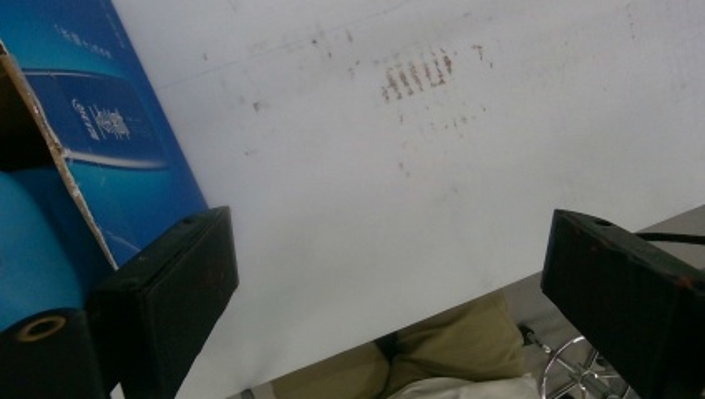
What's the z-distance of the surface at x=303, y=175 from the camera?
Close to 0.343 m.
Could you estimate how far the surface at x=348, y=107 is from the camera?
0.340 m from the camera.
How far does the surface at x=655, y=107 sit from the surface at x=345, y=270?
I get 0.380 m.
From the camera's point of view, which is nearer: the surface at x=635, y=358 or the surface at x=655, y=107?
the surface at x=635, y=358
